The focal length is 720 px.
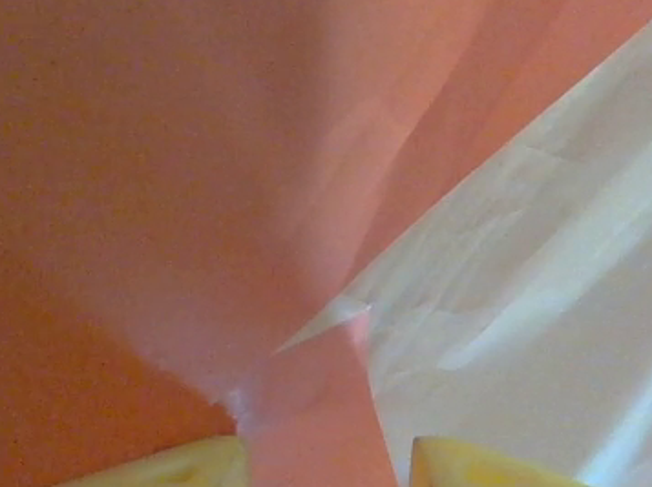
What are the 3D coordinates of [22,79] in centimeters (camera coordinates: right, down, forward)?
(-2.6, -1.4, 6.2)

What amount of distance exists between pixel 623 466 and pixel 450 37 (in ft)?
0.439

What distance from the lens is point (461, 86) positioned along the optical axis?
0.092 meters

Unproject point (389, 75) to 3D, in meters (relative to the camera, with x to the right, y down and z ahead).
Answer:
(0.008, -0.020, 0.084)

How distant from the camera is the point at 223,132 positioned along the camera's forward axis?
2.94 inches

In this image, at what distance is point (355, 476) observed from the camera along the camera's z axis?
0.111 metres

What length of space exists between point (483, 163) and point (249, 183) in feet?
0.121

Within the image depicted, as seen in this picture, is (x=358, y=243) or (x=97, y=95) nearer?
(x=97, y=95)

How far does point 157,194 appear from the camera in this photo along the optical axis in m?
0.073

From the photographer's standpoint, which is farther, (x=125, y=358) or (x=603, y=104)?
(x=603, y=104)

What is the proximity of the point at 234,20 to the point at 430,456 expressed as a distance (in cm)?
5.3

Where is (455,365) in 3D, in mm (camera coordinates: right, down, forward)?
(21, 20, 116)

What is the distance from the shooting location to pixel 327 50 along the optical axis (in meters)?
0.078

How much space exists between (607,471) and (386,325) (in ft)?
0.334

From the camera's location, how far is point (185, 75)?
0.070m

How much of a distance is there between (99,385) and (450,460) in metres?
0.040

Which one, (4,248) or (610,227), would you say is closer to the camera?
(4,248)

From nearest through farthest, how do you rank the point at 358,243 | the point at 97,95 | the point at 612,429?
the point at 97,95 → the point at 358,243 → the point at 612,429

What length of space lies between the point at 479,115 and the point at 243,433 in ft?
0.172

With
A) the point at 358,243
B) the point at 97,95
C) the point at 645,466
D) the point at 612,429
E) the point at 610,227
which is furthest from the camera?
the point at 645,466

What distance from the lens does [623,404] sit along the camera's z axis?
162 millimetres

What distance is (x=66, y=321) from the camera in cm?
7.3

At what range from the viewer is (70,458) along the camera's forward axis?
0.263 feet
